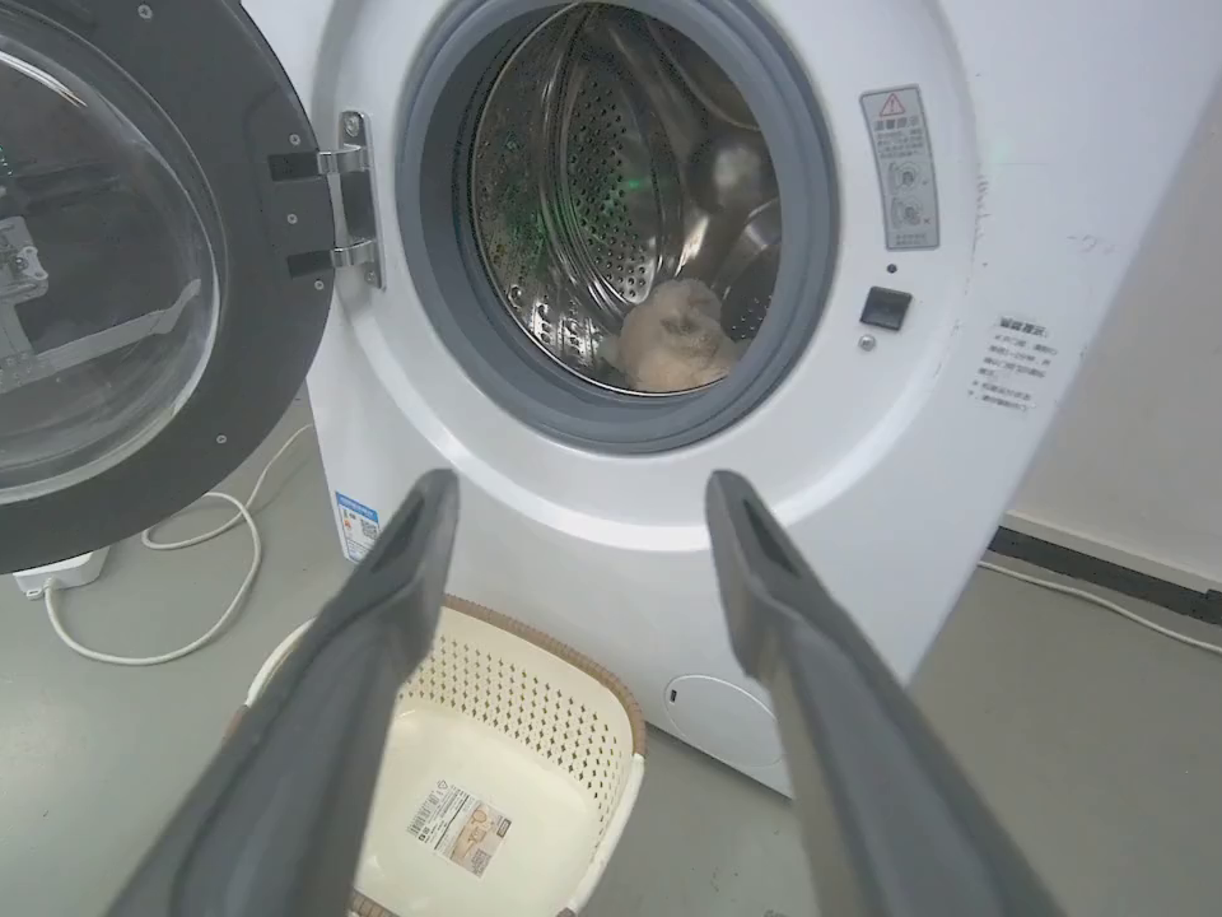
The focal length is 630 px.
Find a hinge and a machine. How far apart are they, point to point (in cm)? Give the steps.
Hinge: at (344, 163), depth ≈ 48.7 cm
Machine: at (638, 243), depth ≈ 81.0 cm
Gap across the image ≈ 27.3 cm
Depth gap = 81.0 - 48.7 = 32.3 cm
Straight-line distance = sqrt(gap across the image^2 + depth gap^2) = sqrt(27.3^2 + 32.3^2) = 42.3 cm
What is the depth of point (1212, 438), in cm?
69.7
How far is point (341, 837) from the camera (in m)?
0.06
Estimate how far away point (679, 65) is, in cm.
65.3
